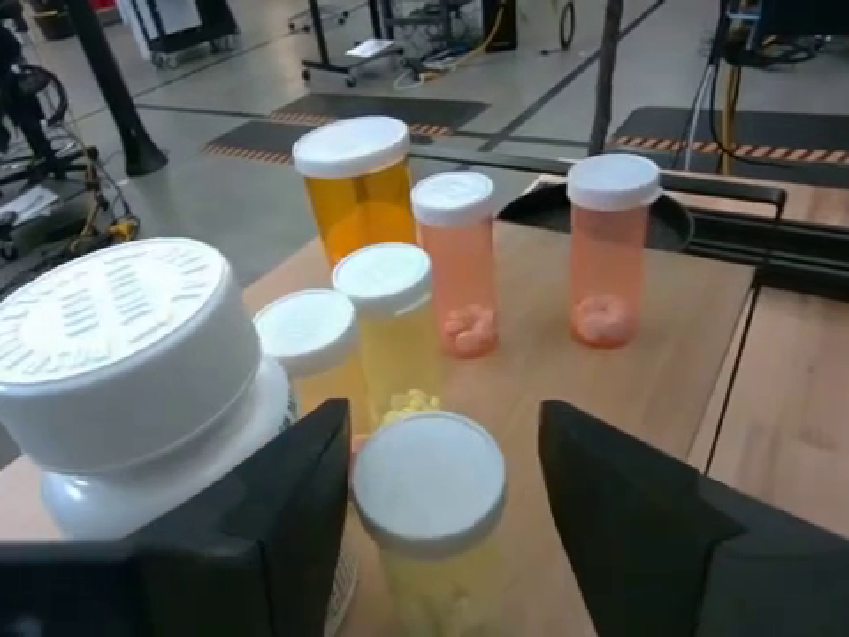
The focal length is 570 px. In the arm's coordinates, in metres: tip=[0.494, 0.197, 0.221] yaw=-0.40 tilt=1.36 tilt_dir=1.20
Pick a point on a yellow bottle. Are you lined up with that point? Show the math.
Yellow bottle: at (430, 492)
Going straight down, the gripper lands at: (447, 423)
Offset right in the image ≈ -0.004 m
Offset up in the image ≈ -0.019 m
Image right, in the arm's axes = (cos(yaw), sin(yaw)) = (cos(-0.40), sin(-0.40)) = (0.921, -0.389)
Image up, in the arm's axes = (-sin(yaw), cos(yaw)) = (0.389, 0.921)
Move = offset right × image right + offset up × image up = -0.004 × (0.921, -0.389) + (-0.019) × (0.389, 0.921) = (-0.011, -0.016) m
New position = tip + move = (0.494, 0.197) + (-0.011, -0.016) = (0.483, 0.181) m
Distance to move = √((-0.011)² + (-0.016)²) = 0.019 m
Lined up (within 0.02 m)? 0.019 < 0.02, so yes
